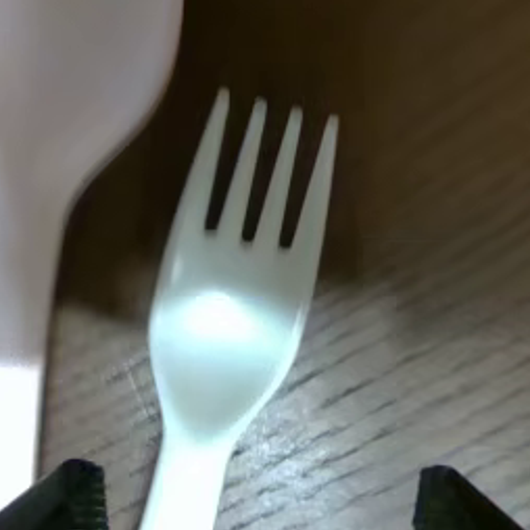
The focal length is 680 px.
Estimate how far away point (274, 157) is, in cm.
11.1
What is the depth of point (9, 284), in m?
0.119
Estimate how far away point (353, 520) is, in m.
0.131
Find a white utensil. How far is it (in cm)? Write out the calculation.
Pixel: (232, 284)
Opposite edges: (153, 366), (271, 393)
Size in pixels = sqrt((271 - 153)^2 + (393 - 366)^2) = 121 px
True size: about 2.2 cm
Distance from the camera = focal length * true size / size in pixels = 680 * 2.2 / 121 = 12.4 cm
